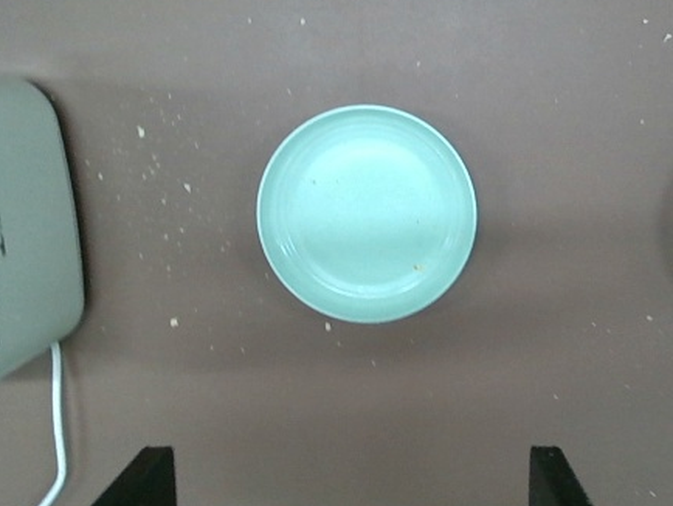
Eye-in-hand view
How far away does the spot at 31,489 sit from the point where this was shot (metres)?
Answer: It's about 0.668 m away.
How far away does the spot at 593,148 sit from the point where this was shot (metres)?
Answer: It's about 0.530 m away.
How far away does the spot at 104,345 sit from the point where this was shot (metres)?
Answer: It's about 0.622 m away.
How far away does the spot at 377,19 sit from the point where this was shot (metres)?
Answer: It's about 0.525 m away.
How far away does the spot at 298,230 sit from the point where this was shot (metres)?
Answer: It's about 0.568 m away.
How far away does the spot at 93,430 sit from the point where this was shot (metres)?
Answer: It's about 0.645 m away.
